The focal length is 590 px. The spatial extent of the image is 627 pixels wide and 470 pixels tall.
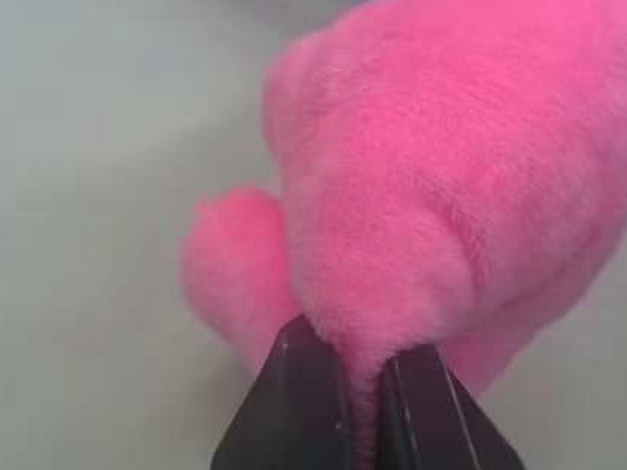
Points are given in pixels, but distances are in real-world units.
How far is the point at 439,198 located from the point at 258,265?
1.47 inches

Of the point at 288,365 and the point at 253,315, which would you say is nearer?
the point at 288,365

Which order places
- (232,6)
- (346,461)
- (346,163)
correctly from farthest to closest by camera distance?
(232,6) → (346,163) → (346,461)

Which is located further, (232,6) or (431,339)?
(232,6)

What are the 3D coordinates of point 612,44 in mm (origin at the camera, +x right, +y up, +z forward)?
(44, 28, 90)

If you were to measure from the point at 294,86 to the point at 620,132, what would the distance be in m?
0.052

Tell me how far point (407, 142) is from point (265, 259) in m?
0.034

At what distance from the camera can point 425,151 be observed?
8.2 centimetres

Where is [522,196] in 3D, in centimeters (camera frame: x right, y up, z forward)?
(2.9, 0.5, 8.2)

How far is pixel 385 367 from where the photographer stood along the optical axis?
72 millimetres

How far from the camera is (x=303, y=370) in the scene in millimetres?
69

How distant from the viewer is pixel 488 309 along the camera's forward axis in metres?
0.085

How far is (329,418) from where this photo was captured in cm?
6.4

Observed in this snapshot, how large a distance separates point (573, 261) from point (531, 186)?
19mm

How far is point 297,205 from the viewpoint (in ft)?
0.291

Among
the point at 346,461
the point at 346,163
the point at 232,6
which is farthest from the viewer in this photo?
the point at 232,6

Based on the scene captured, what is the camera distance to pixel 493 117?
0.083 meters

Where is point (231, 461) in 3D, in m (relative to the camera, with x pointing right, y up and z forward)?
(-0.009, -0.025, 0.063)

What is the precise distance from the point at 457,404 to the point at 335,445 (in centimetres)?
1.5

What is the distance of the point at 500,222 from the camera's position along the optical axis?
80mm

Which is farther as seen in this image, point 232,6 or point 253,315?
point 232,6

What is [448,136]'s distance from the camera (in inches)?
3.24

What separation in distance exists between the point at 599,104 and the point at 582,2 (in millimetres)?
17
